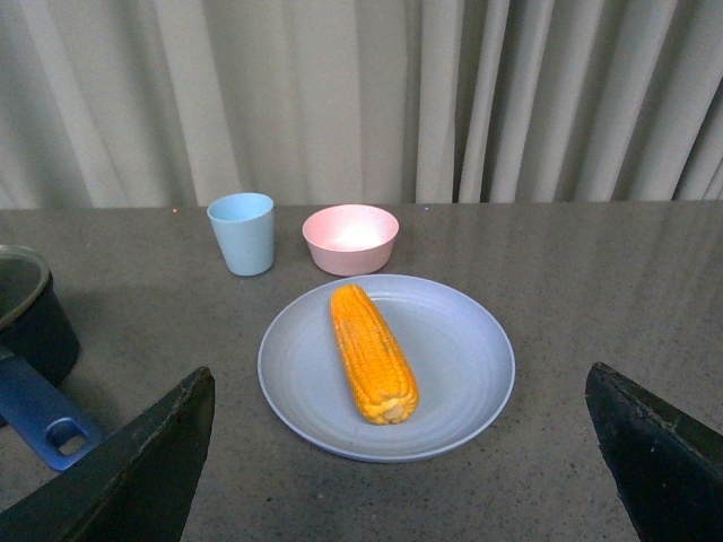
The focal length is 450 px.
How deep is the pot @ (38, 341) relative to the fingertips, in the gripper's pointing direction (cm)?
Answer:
The fingertips would draw level with the pot @ (38, 341) after a forward move of 22.9 centimetres.
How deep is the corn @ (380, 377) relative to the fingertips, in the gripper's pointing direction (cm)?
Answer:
The fingertips would draw level with the corn @ (380, 377) after a forward move of 18.8 centimetres.
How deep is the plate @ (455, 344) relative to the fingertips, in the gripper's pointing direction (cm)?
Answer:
The fingertips would draw level with the plate @ (455, 344) after a forward move of 27.0 centimetres.
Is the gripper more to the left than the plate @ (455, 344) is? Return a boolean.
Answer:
true
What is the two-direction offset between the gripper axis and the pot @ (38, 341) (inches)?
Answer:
To center the pot @ (38, 341) on the tool axis, the gripper moves 11.3 inches left and 6.8 inches down.
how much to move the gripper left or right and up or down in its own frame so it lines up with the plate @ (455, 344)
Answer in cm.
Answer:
Aligning the claw with the plate @ (455, 344) in gripper coordinates takes 8.2 centimetres right and 20.7 centimetres down.
